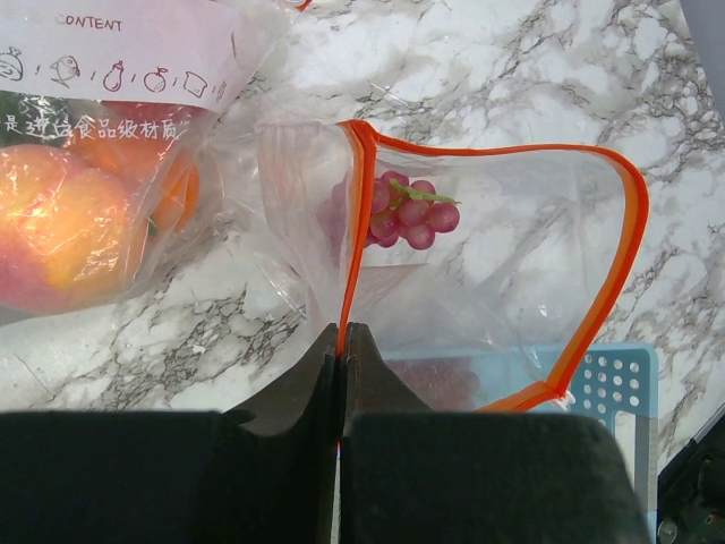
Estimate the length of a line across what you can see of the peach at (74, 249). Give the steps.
Real span: about 7.3 cm
Edge pixels: (74, 155), (74, 308)
Apparent span = 308 - 155 = 153 px
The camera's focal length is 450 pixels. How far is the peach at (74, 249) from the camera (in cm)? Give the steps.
Depth = focal length * real span / apparent span = 450 * 7.3 / 153 = 21.5 cm
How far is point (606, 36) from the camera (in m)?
0.47
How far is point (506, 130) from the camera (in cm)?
42.4
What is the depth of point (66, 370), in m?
0.29
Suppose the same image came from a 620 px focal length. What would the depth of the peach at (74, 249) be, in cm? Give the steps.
Depth = focal length * real span / apparent span = 620 * 7.3 / 153 = 29.6 cm
